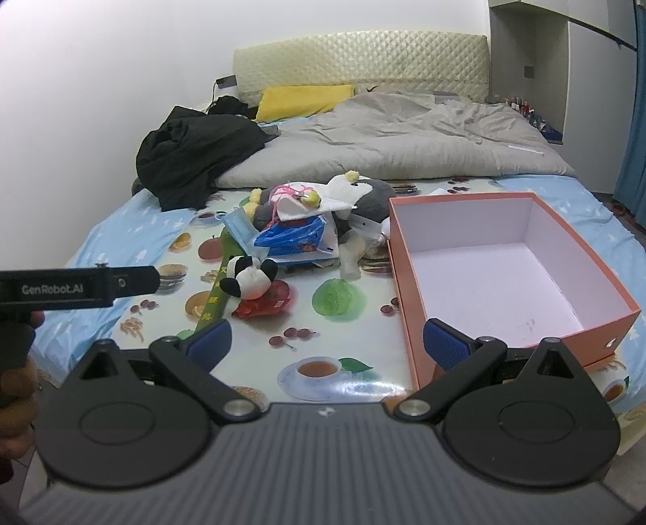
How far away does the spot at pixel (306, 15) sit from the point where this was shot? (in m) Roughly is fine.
1.63 m.
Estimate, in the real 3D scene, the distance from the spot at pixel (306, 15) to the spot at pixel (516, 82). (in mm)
1572 mm.
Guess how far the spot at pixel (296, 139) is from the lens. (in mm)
1103 mm.
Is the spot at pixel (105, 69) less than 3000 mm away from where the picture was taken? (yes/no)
Yes.
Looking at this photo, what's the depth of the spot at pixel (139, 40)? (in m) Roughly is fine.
1.27 m.
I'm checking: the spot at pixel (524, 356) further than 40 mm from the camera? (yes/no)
Yes.
